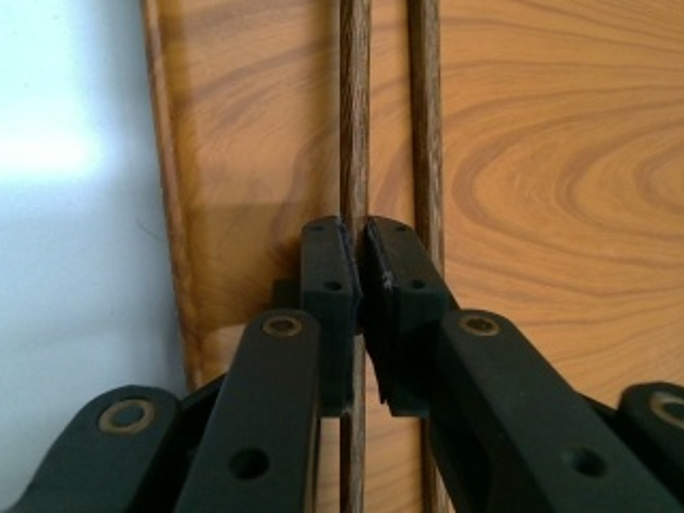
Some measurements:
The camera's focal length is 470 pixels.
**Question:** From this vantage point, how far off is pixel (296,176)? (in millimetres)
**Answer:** about 105 mm

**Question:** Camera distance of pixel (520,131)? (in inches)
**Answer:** about 5.5 in

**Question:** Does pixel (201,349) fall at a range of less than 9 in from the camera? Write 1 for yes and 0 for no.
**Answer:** 1

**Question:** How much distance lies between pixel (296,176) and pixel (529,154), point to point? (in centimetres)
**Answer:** about 7.9 cm

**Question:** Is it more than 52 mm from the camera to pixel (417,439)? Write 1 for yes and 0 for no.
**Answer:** 1

